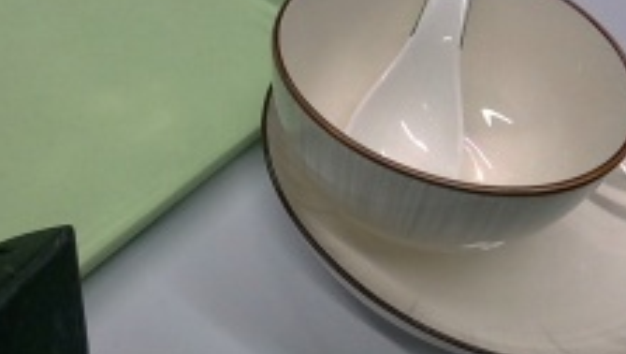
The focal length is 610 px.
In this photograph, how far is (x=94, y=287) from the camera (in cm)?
20.1

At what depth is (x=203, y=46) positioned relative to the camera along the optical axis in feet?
0.947

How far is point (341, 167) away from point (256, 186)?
0.245 feet

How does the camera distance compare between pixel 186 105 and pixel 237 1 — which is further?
pixel 237 1

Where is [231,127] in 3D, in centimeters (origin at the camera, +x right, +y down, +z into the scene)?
(-3.4, -2.0, 25.6)

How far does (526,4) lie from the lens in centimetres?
22.7

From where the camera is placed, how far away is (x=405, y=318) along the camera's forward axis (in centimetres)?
17.9

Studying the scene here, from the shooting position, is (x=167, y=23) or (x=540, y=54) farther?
(x=167, y=23)

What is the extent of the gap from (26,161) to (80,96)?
3.9cm

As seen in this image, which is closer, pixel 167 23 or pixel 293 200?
pixel 293 200

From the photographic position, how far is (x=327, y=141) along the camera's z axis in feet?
0.554

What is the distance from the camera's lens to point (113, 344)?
18.9cm

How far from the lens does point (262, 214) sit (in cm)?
23.1

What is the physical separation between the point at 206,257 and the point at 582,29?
0.505ft

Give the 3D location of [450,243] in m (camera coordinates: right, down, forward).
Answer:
(0.041, 0.020, 0.179)

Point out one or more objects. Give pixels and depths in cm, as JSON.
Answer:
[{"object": "plate", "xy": [565, 299], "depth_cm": 21.5}]

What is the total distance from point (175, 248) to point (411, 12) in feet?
0.407

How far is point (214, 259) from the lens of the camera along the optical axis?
0.215 meters
